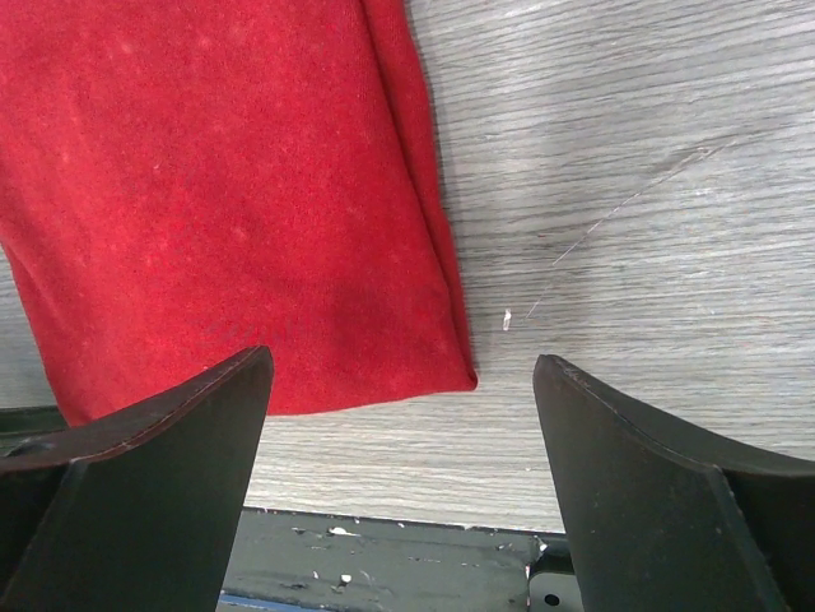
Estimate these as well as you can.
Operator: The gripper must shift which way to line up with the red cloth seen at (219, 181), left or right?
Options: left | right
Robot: left
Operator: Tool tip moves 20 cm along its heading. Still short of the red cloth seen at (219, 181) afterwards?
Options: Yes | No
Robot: No
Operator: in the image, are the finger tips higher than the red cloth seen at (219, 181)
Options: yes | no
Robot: no
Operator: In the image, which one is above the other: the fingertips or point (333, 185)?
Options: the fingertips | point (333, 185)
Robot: point (333, 185)
